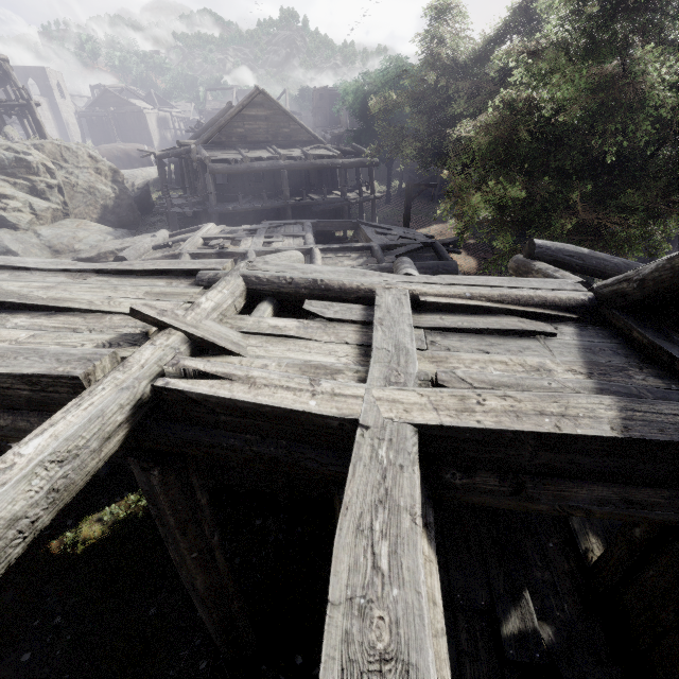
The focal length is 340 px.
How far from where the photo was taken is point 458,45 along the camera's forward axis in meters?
16.2

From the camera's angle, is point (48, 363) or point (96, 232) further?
point (96, 232)

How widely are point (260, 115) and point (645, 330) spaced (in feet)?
80.3

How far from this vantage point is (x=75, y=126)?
65812 millimetres

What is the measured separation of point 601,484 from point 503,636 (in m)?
2.46

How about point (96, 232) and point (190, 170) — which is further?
point (190, 170)

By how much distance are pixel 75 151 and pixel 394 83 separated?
83.6ft

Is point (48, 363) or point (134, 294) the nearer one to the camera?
point (48, 363)

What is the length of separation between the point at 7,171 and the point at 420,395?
81.6 ft

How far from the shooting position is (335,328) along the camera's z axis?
3611mm

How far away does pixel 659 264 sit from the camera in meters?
2.97

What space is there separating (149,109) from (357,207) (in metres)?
47.0

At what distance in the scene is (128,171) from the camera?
133 feet

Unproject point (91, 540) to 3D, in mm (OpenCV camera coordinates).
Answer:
(-4820, 3912, 6605)

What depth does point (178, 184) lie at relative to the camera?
40281mm

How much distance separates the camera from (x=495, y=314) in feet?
12.5

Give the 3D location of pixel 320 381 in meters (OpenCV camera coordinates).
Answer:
(-0.14, 0.32, 2.58)

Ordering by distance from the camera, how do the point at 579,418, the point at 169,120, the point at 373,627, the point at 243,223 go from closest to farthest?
the point at 373,627 < the point at 579,418 < the point at 243,223 < the point at 169,120

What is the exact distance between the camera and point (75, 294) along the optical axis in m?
4.13

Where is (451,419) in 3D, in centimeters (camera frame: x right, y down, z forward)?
(73, 52, 222)

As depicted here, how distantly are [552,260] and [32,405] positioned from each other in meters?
7.10

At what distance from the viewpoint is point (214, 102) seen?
59219mm

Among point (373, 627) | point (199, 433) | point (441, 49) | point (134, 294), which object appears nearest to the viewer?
point (373, 627)
